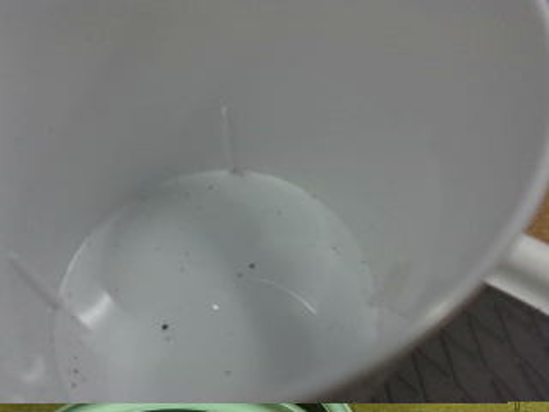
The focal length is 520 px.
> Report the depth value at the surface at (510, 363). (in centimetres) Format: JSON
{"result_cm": 14.5}
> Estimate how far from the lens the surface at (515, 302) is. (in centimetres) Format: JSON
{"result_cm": 15.6}
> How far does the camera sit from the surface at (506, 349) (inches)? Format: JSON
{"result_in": 5.8}
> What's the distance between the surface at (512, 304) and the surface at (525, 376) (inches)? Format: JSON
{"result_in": 0.8}
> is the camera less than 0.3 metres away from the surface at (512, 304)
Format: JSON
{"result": true}
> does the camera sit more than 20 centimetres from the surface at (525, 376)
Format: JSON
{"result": false}
